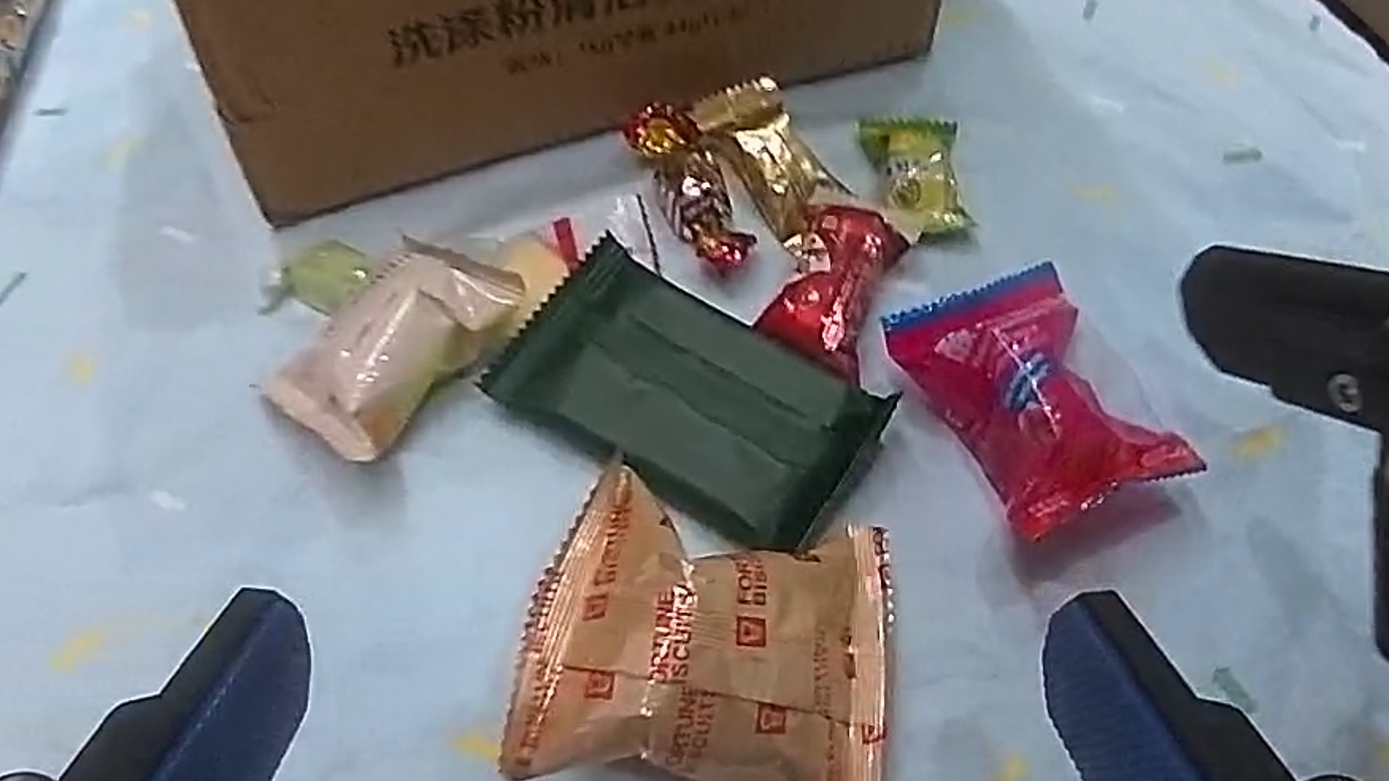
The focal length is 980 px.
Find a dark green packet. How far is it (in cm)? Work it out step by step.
Location: (745, 430)
Endpoints: (538, 313), (846, 488)
Apparent span = sqrt((846 - 538)**2 + (488 - 313)**2) = 354 px
Actual span ~ 8.8 cm
Distance from the camera = focal length * actual span / apparent span = 980 * 8.8 / 354 = 24.4 cm
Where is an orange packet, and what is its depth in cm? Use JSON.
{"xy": [745, 675], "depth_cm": 17.0}
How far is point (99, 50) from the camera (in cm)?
35.2
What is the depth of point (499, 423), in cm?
24.2
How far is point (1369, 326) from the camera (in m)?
0.10
